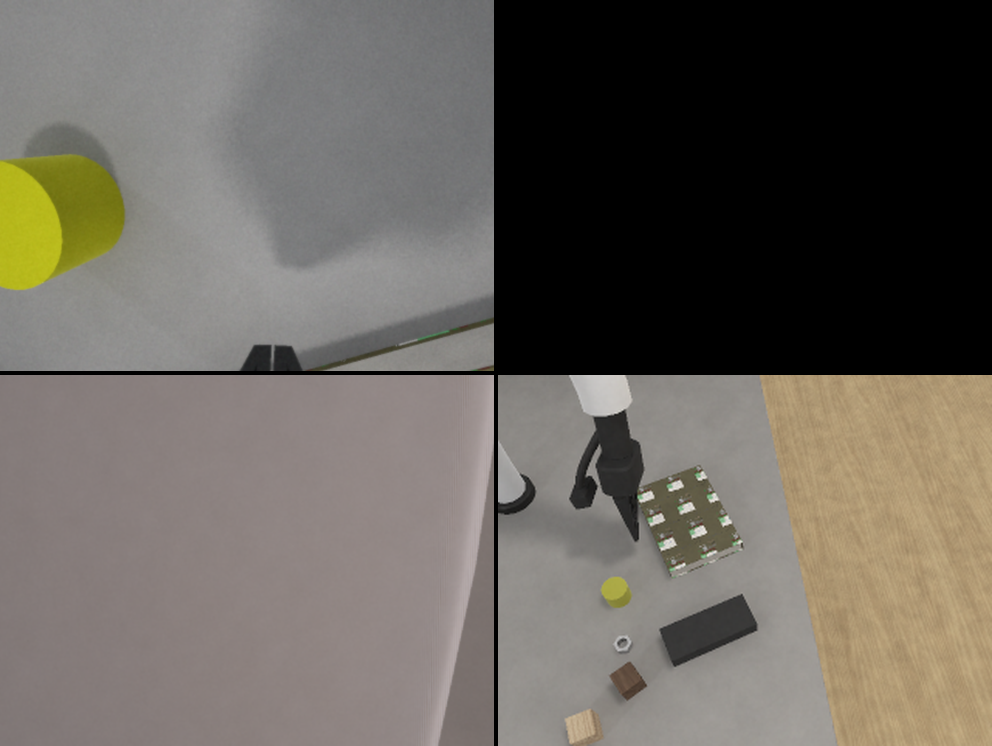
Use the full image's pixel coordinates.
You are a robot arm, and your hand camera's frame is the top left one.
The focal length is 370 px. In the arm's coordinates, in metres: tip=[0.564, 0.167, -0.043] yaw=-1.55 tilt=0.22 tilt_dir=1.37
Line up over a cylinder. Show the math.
Cylinder: pixel (35, 217)
Where the gripper would land: (296, 295)
Gap right in the picture ≈ -0.080 m
Gap up in the picture ≈ 0.030 m
Picture right, in the arm's axes = (cos(yaw), sin(yaw)) = (cos(-1.55), sin(-1.55)) = (0.021, -1.000)
Picture up, in the arm's axes = (-sin(yaw), cos(yaw)) = (1.000, 0.021)
Move = gap right × picture right + gap up × picture up = -0.080 × (0.021, -1.000) + 0.030 × (1.000, 0.021) = (0.028, 0.081) m
Goal = tip + move = (0.564, 0.167) + (0.028, 0.081) = (0.592, 0.248) m
Length of the move = √(0.028² + 0.081²) = 0.086 m
Lined up before moving (within 0.02 m)? 0.086 ≥ 0.02, so no
